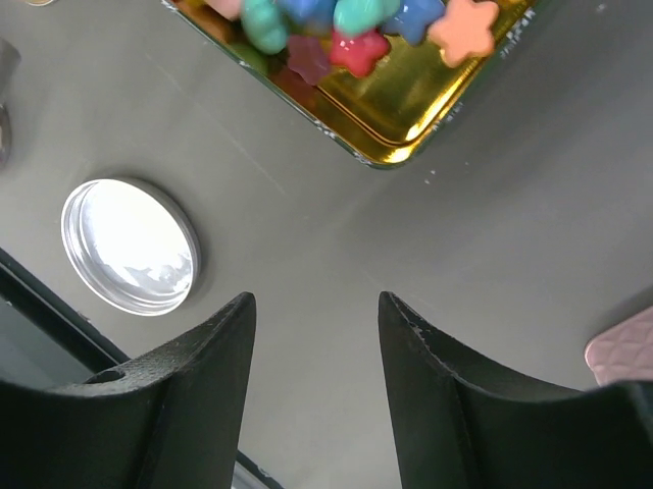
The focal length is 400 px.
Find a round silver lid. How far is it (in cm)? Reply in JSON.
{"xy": [130, 241], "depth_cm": 24.0}
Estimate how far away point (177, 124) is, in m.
0.204
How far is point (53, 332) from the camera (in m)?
0.299
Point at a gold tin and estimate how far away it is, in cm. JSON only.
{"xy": [384, 114], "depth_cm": 17.5}
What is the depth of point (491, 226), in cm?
18.6
